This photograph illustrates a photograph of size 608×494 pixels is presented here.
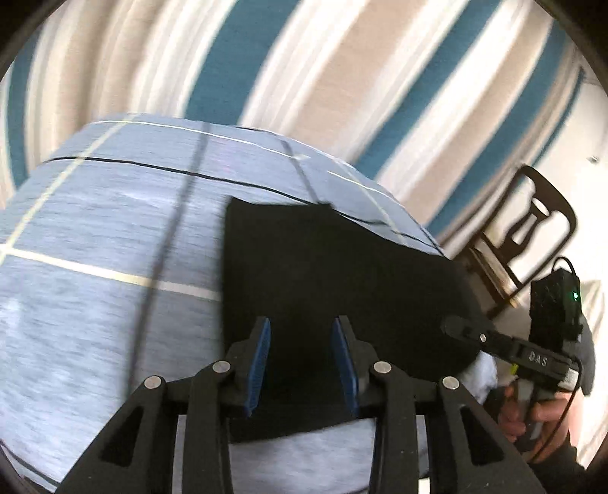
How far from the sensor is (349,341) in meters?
0.095

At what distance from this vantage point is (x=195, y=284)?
151mm

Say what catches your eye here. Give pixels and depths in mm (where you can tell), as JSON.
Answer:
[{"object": "dark chair", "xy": [532, 227]}, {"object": "striped curtain", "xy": [342, 76], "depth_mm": 394}, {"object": "light blue cover", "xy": [113, 236], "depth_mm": 138}, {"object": "pants", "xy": [334, 281], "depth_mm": 201}]

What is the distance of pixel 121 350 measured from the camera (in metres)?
0.098

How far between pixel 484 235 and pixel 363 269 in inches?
40.03

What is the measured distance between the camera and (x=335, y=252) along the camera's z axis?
0.226m

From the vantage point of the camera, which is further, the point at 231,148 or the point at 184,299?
the point at 231,148

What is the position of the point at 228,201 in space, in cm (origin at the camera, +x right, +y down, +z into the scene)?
(-6.7, -5.6, 20.8)

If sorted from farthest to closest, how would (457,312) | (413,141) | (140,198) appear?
1. (413,141)
2. (457,312)
3. (140,198)

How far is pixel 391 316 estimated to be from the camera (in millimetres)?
208

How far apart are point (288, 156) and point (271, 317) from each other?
1.060ft

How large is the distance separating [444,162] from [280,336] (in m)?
0.777

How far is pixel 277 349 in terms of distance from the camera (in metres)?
0.139

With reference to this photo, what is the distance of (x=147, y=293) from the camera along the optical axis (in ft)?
0.421

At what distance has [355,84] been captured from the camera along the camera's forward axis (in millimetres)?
409

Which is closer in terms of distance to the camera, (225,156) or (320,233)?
(320,233)

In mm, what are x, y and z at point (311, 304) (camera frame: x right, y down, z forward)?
(8, 32, 173)

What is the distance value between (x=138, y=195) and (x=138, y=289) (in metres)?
0.103
